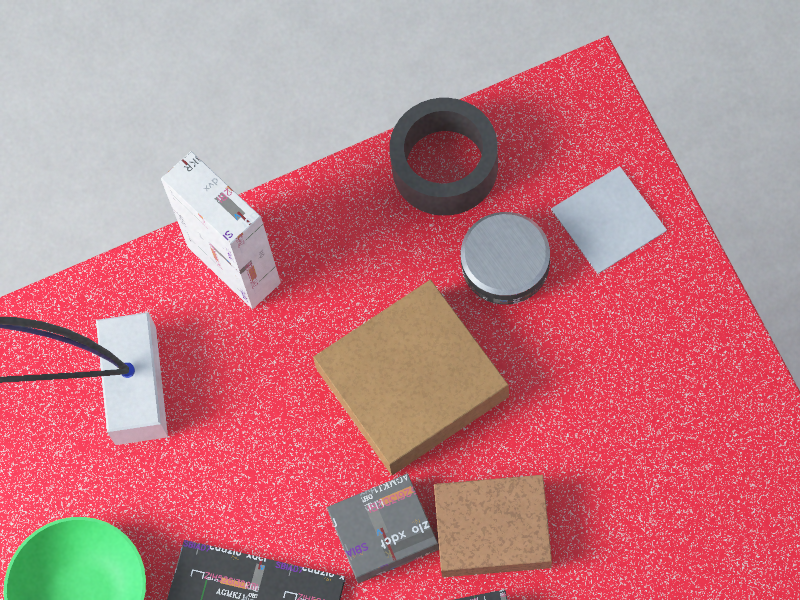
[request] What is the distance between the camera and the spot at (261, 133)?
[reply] 3.14 meters
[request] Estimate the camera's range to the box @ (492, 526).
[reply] 2.01 meters
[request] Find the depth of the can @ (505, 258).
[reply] 2.09 meters
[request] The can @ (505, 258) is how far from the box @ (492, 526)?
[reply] 0.26 meters
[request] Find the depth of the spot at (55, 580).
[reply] 2.04 meters
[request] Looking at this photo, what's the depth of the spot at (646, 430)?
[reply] 2.07 meters
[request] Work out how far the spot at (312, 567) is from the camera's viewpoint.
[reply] 2.04 meters
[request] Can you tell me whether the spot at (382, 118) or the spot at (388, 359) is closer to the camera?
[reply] the spot at (388, 359)
